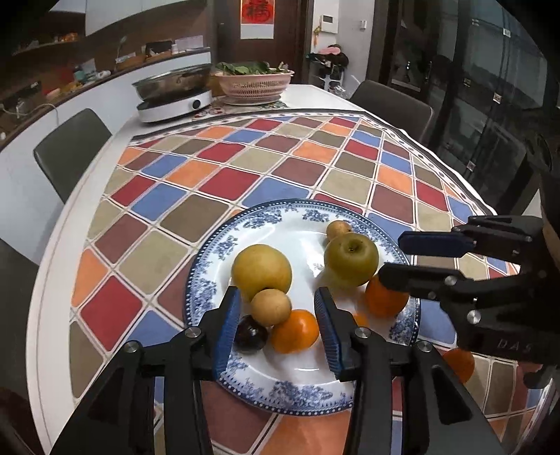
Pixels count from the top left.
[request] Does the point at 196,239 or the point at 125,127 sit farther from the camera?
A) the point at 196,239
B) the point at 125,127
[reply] B) the point at 125,127
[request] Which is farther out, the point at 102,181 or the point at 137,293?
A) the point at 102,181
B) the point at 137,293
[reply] A) the point at 102,181
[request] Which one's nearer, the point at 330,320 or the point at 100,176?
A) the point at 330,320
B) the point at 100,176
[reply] A) the point at 330,320
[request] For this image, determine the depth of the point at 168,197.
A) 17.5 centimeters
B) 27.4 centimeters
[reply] B) 27.4 centimeters
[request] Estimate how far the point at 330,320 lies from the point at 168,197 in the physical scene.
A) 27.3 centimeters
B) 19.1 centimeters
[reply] A) 27.3 centimeters
